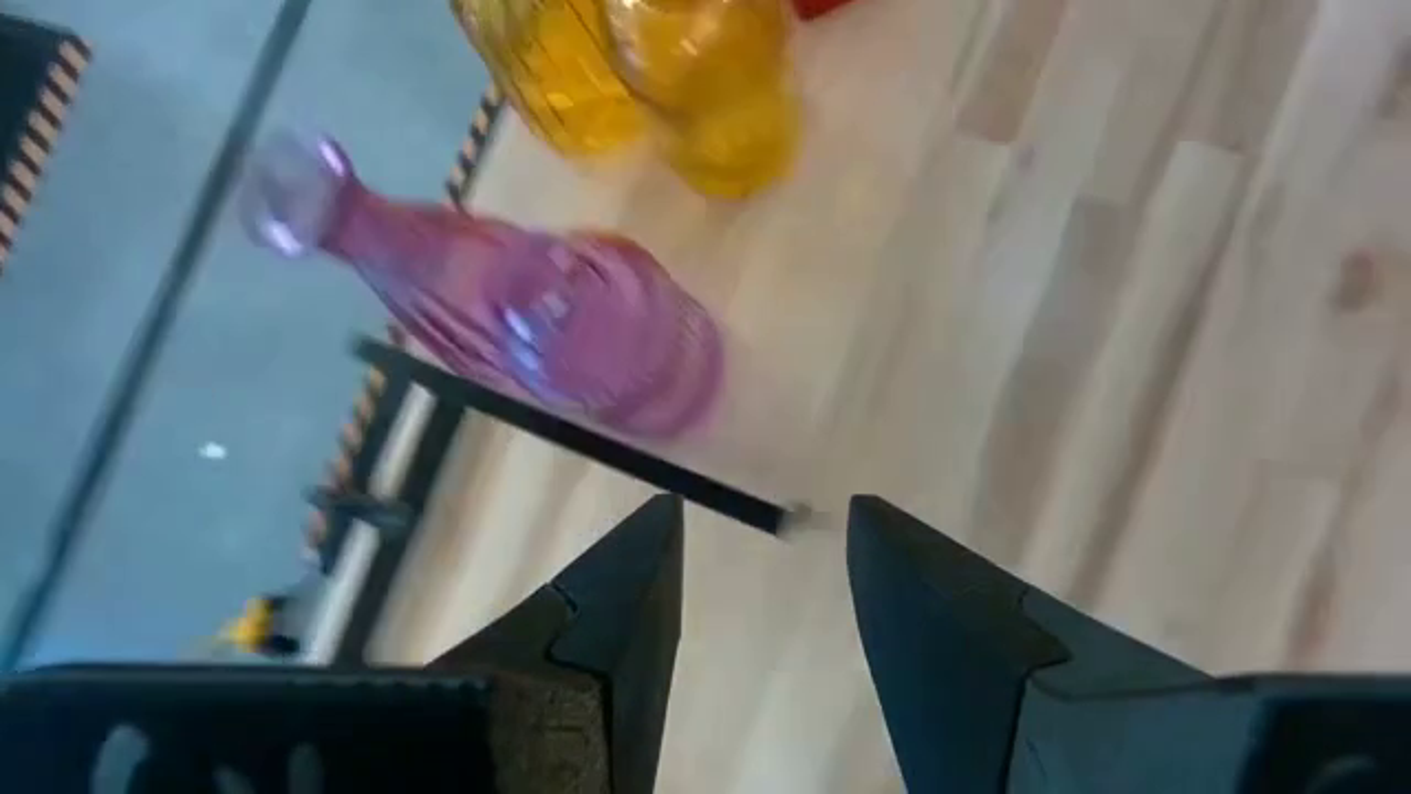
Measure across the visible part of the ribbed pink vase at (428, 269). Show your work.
Real size ≈ 17.4 cm
Opposite edges: (243, 207), (721, 368)
Apparent size = √((721 - 243)² + (368 - 207)²) = 504 px
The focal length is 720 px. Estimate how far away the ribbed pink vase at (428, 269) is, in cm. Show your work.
Depth = focal length × real size / apparent size = 720 × 17.4 / 504 = 24.9 cm
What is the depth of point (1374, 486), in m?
0.38
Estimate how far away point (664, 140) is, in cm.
28.3
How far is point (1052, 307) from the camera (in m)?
0.42
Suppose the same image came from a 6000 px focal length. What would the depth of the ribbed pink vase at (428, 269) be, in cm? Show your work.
Depth = focal length × real size / apparent size = 6000 × 17.4 / 504 = 207.1 cm
